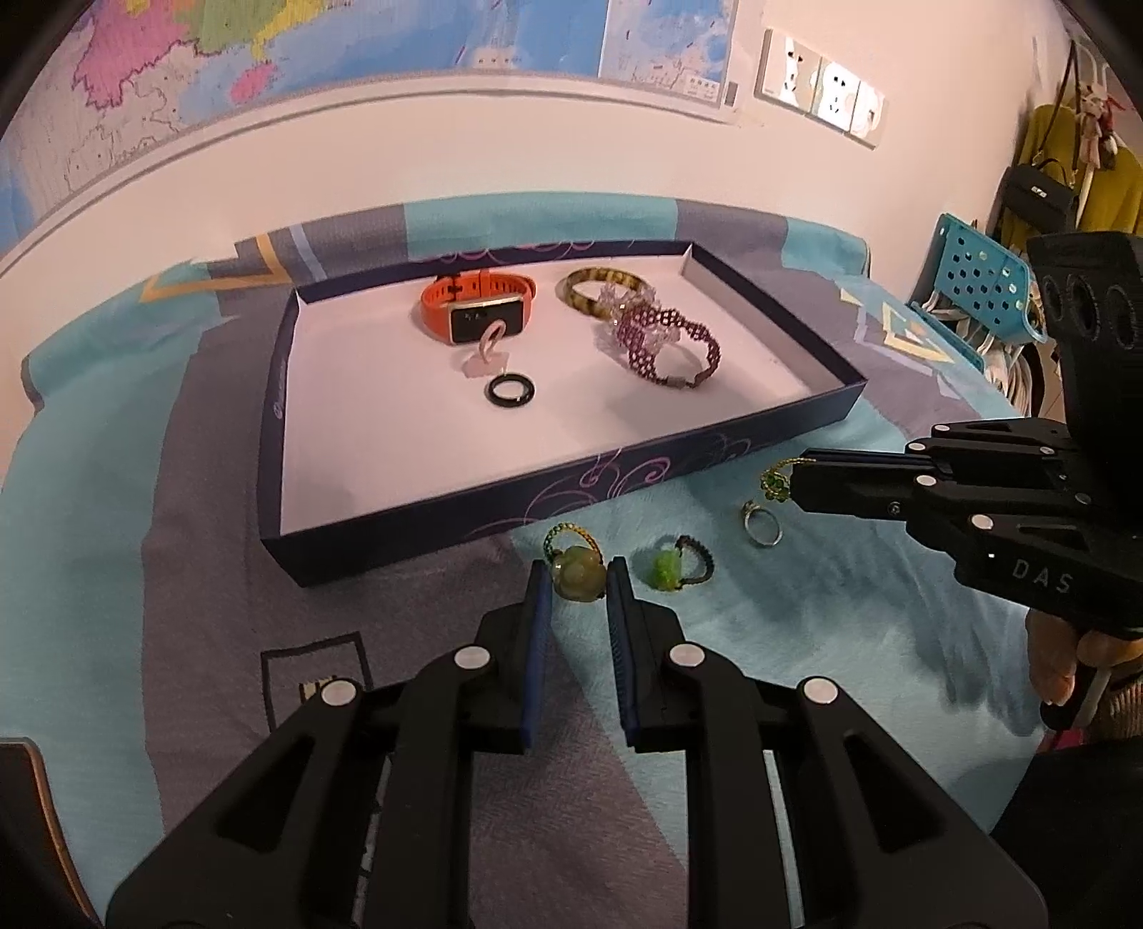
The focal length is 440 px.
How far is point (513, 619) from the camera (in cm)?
9.4
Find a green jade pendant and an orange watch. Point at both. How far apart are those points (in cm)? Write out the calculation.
Green jade pendant: pixel (577, 569), depth ≈ 12.4 cm
Orange watch: pixel (458, 308), depth ≈ 21.4 cm
Offset across the image ≈ 12.7 cm
Depth offset = 21.4 - 12.4 = 9.0 cm
Distance = √(offset across the image² + depth offset²) = √(12.7² + 9.0²) = 15.6 cm
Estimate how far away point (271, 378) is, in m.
0.160
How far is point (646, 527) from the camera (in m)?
0.170
